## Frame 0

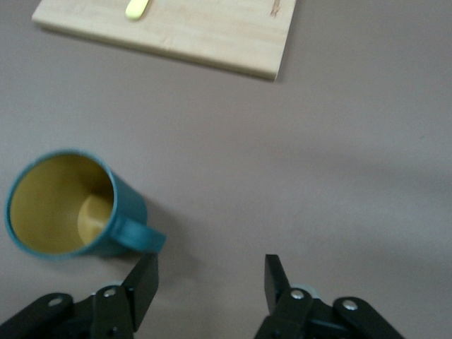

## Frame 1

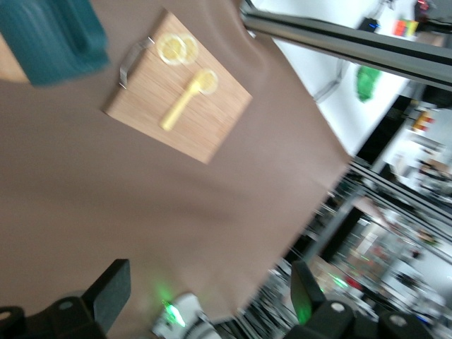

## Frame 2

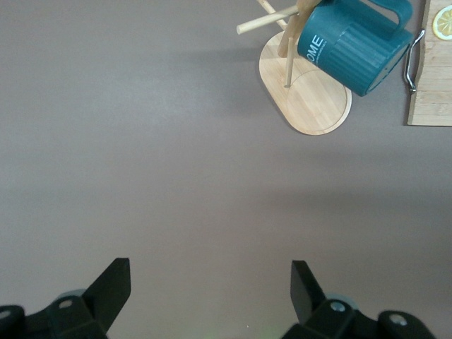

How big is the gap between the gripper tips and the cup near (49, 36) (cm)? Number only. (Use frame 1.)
23.2
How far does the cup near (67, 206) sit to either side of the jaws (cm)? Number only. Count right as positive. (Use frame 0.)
-14.7
